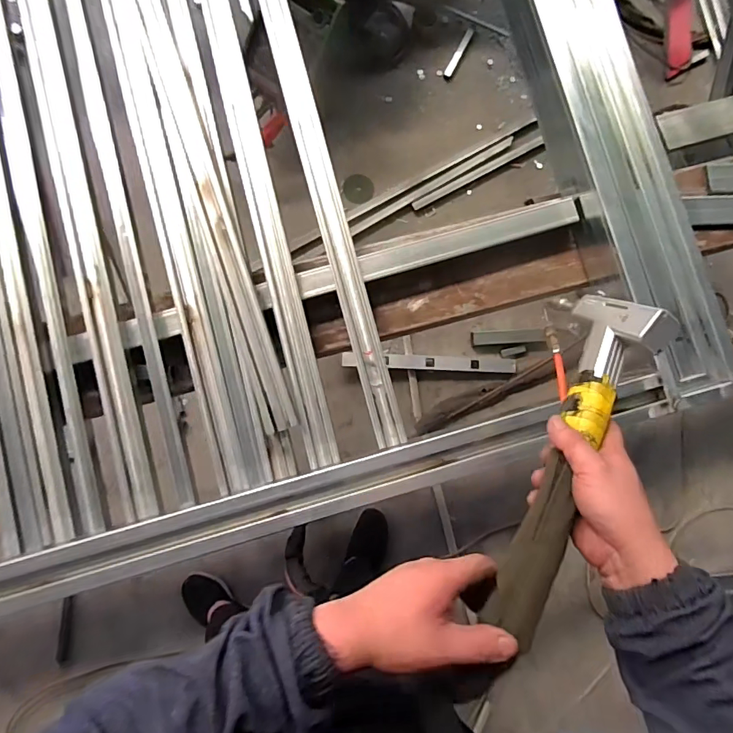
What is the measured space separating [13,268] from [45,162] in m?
0.155

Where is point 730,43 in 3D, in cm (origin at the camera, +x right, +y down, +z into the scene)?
(80.6, -71.5, 93.8)

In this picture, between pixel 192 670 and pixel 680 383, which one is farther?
pixel 680 383

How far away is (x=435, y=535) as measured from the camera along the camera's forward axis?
50.84 inches

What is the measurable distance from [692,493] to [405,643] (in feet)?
4.349

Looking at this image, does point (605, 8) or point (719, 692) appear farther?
point (605, 8)

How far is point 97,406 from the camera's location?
64.3 centimetres

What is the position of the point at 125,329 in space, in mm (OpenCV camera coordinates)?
(-323, -50, 662)

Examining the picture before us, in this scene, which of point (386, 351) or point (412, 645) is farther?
point (386, 351)

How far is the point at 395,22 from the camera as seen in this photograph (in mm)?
1420

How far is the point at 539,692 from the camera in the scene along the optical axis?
4.076 ft

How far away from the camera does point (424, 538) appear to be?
1289 millimetres

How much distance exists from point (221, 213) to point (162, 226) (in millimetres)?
91

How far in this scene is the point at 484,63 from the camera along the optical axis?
4.681 feet

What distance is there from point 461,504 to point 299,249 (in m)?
0.925

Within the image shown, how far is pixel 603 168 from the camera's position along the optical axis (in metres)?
0.639

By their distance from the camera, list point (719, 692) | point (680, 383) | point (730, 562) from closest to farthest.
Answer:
point (719, 692)
point (680, 383)
point (730, 562)

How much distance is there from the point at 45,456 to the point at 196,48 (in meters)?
0.604

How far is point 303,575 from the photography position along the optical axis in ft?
3.534

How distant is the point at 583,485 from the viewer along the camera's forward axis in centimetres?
38.5

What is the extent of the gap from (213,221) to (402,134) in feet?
3.183

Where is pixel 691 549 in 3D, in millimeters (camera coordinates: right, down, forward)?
(946, 532, 1264)

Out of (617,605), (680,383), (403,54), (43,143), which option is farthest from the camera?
(403,54)
